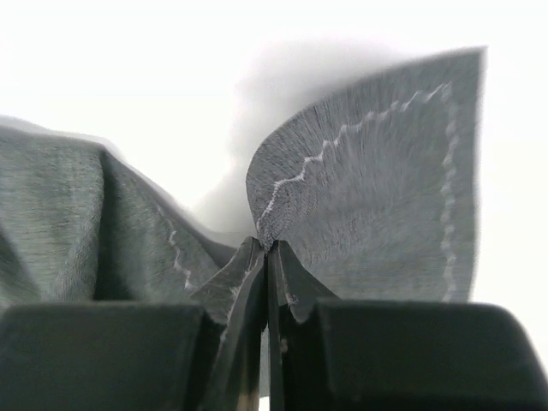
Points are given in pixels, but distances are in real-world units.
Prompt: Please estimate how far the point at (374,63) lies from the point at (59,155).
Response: approximately 20.4 centimetres

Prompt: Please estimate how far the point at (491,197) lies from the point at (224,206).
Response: approximately 20.5 centimetres

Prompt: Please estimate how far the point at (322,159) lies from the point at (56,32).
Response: approximately 16.7 centimetres

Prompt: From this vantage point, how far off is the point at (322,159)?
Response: approximately 20.1 centimetres

